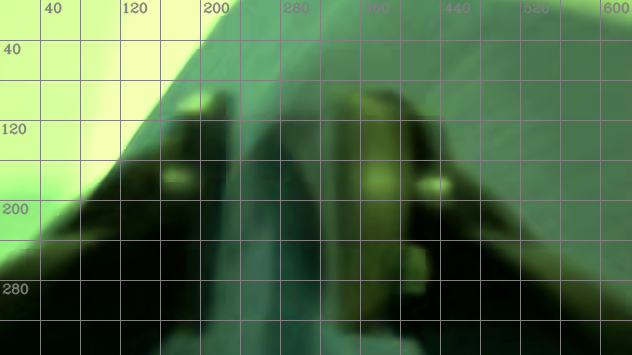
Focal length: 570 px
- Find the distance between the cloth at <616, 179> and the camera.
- 6.9 inches
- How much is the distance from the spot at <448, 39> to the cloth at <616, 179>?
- 2.6 inches
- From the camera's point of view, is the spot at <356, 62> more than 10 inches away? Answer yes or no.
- no
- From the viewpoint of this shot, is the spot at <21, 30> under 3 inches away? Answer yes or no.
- no
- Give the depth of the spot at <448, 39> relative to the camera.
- 7.1 inches
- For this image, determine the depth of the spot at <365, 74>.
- 7.0 inches
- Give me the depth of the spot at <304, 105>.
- 6.9 inches
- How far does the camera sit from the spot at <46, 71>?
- 6.9 inches
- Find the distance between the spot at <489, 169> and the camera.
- 6.9 inches
